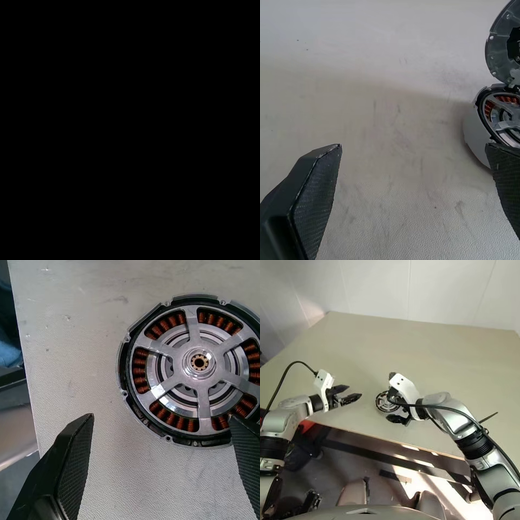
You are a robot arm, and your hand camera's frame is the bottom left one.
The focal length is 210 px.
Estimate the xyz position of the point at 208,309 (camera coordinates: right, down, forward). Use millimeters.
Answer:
(46, -47, 122)

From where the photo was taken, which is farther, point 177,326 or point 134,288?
point 134,288

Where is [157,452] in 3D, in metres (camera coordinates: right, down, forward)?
(0.017, 0.039, 0.136)

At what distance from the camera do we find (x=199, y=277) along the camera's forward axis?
16.7 cm

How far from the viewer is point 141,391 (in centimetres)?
12.5

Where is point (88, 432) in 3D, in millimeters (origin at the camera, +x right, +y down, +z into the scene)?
(-18, 18, 95)

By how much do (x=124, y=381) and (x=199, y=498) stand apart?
0.084m

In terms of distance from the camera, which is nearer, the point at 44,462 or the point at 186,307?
the point at 44,462

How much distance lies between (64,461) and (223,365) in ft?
0.310

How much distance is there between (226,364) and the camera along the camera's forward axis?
11.8 centimetres

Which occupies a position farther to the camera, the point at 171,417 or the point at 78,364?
the point at 78,364

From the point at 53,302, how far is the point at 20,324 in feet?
0.104

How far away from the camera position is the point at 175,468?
0.437 feet

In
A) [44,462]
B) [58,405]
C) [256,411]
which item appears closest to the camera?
[44,462]

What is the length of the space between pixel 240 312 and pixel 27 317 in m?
0.154

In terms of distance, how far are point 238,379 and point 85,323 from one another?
0.376 feet

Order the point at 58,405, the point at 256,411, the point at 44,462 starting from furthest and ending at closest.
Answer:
the point at 58,405 → the point at 256,411 → the point at 44,462

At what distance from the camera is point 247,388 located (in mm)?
113

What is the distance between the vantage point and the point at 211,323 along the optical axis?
12.3 cm

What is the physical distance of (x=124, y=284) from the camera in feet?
0.557

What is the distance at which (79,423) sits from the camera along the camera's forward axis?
3.58 inches

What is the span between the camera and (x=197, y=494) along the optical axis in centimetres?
12.9

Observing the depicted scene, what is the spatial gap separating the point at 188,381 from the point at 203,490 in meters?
0.068
